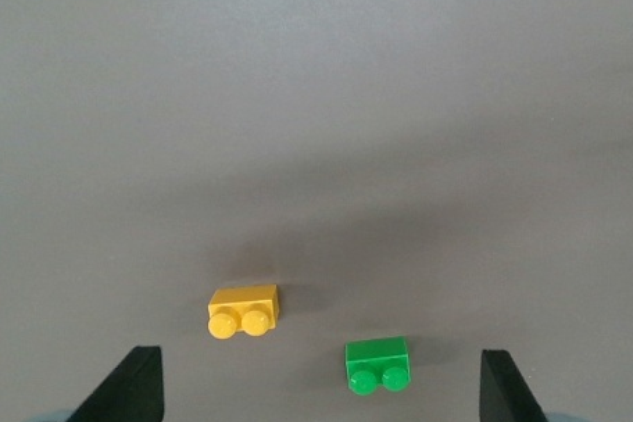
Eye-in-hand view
If the green brick at <376, 363> were moved halfway toward the yellow block at <238, 310>, would it then be left of the yellow block at <238, 310> in the camera's view?
no
Sweeping a sheet leftward across the whole view, which ends up covered first: the yellow block at <238, 310> or the green brick at <376, 363>?
the green brick
